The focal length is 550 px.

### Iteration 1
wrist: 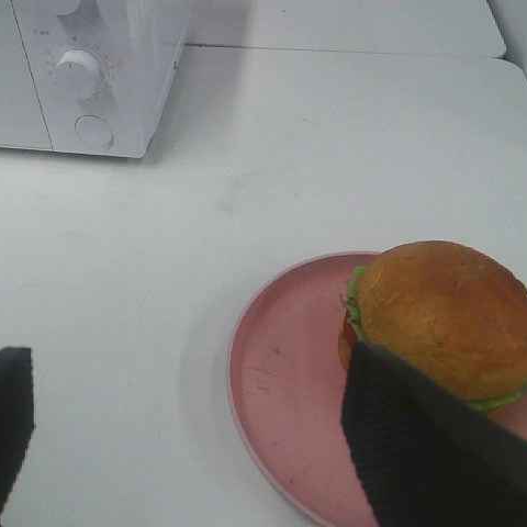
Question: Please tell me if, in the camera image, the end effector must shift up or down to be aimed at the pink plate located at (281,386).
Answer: down


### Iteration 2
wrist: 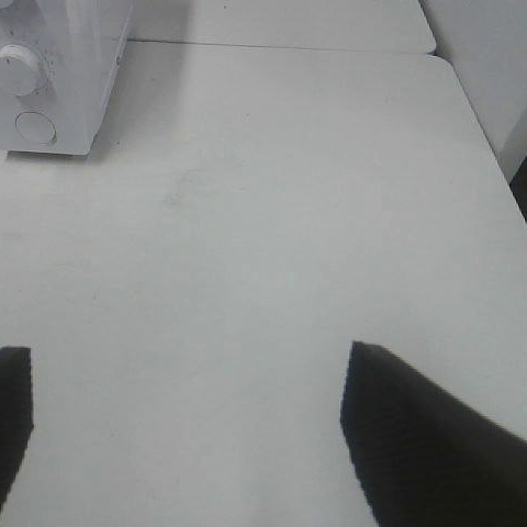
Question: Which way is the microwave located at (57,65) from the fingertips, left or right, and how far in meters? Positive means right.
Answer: -0.100

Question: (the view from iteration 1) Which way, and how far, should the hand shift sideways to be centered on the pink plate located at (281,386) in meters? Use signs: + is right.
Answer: 0.069


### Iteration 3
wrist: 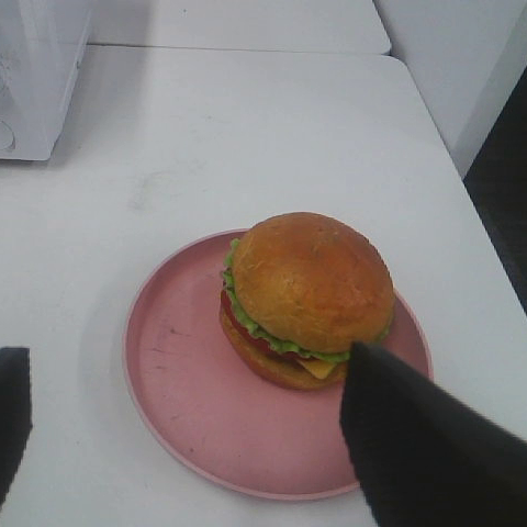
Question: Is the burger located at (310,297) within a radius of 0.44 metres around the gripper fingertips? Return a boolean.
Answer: true

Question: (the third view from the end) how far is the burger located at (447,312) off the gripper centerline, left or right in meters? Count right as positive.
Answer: 0.140

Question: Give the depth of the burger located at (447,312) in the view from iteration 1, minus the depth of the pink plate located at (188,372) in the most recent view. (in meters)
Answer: -0.093

